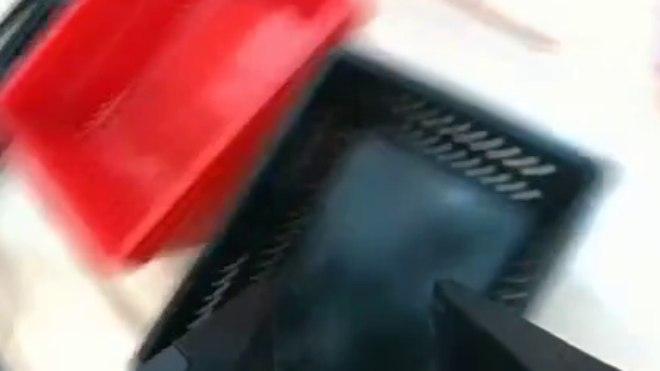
the spot at <155, 29> distance from lens: 27.7 centimeters
the spot at <229, 149> range from camera: 20.8 centimeters
depth of the spot at <638, 71>: 37.9 centimeters
measured depth of the spot at <482, 308>: 9.0 centimeters
